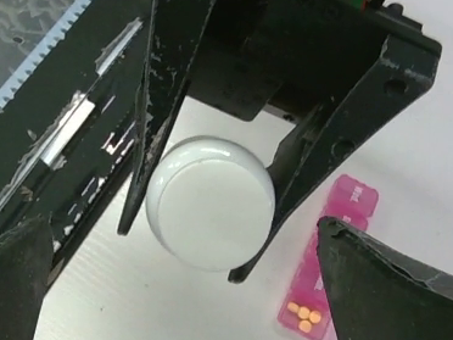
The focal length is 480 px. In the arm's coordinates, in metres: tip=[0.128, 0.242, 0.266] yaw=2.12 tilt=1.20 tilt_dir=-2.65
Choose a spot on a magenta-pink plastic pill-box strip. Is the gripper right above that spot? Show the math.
Magenta-pink plastic pill-box strip: pixel (305, 312)
Where the gripper would land: (179, 233)
Error right in the image ≈ 0.134 m
Error up in the image ≈ -0.022 m
Image right, in the arm's axes = (cos(yaw), sin(yaw)) = (cos(2.12), sin(2.12)) = (-0.522, 0.853)
Image up, in the arm's axes = (-sin(yaw), cos(yaw)) = (-0.853, -0.522)
Move = error right * image right + error up * image up = 0.134 * (-0.522, 0.853) + (-0.022) * (-0.853, -0.522) = (-0.051, 0.126) m
Goal = tip + move = (0.128, 0.242) + (-0.051, 0.126) = (0.077, 0.368) m
Length of the move = sqrt((-0.051)^2 + 0.126^2) = 0.136 m
Lined up (within 0.02 m)? 0.136 >= 0.02, so no
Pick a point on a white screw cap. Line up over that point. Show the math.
White screw cap: pixel (210, 193)
Where the gripper would land: (179, 233)
Error right in the image ≈ 0.010 m
Error up in the image ≈ 0.012 m
Image right, in the arm's axes = (cos(yaw), sin(yaw)) = (cos(2.12), sin(2.12)) = (-0.522, 0.853)
Image up, in the arm's axes = (-sin(yaw), cos(yaw)) = (-0.853, -0.522)
Move = error right * image right + error up * image up = 0.010 * (-0.522, 0.853) + 0.012 * (-0.853, -0.522) = (-0.015, 0.002) m
Goal = tip + move = (0.128, 0.242) + (-0.015, 0.002) = (0.113, 0.244) m
Length of the move = sqrt((-0.015)^2 + 0.002^2) = 0.015 m
Already lined up (within 0.02 m)? 0.015 < 0.02, so yes
